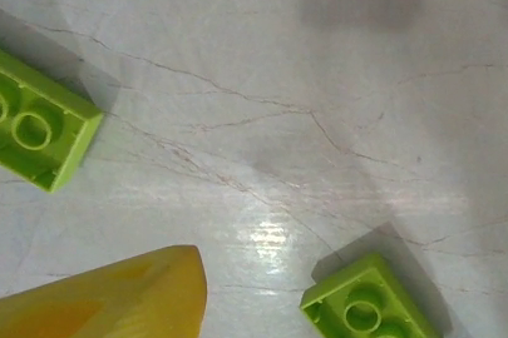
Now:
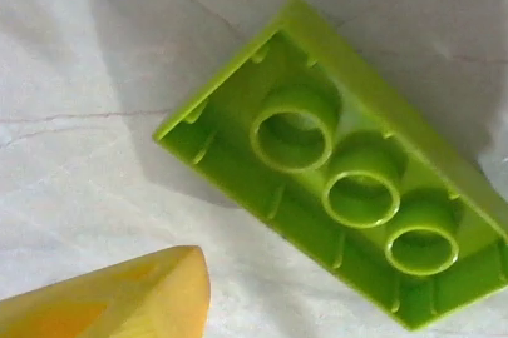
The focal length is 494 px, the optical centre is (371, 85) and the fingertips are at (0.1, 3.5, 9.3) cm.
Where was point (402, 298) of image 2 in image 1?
out of view
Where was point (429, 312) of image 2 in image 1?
out of view
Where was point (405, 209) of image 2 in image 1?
out of view
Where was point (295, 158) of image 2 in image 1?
[359, 325]
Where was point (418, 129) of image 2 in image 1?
[420, 317]
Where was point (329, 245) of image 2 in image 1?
out of view
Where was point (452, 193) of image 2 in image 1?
out of view
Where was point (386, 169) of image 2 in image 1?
[401, 336]
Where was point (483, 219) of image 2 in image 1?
out of view
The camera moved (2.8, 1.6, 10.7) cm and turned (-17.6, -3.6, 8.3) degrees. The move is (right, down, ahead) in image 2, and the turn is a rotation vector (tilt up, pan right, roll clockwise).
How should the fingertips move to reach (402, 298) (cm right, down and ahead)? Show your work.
In image 1: out of view, so can't triangulate
Estimated depth ≈ 10.0 cm
Right of the camera = (x - centre x) * depth / focal length = (402 - 371) * 10.0 / 494 = 0.6 cm
Down from the camera = (y - centre y) * depth / focal length = (298 - 85) * 10.0 / 494 = 4.3 cm
From the fingertips = (right, down, depth) - fingertips = (0.6, 4.3, 10.0) - (0.1, 3.5, 9.3) = (0.5, 0.8, 0.7) cm
Would the fingertips close on that exact spot? maybe
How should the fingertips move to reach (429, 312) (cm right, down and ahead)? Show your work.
In image 1: out of view, so can't triangulate
Estimated depth ≈ 9.8 cm
Right of the camera = (x - centre x) * depth / focal length = (429 - 371) * 9.8 / 494 = 1.2 cm
Down from the camera = (y - centre y) * depth / focal length = (312 - 85) * 9.8 / 494 = 4.5 cm
From the fingertips = (right, down, depth) - fingertips = (1.2, 4.5, 9.8) - (0.1, 3.5, 9.3) = (1.1, 1.0, 0.5) cm
Would the fingertips close on that exact spot? maybe
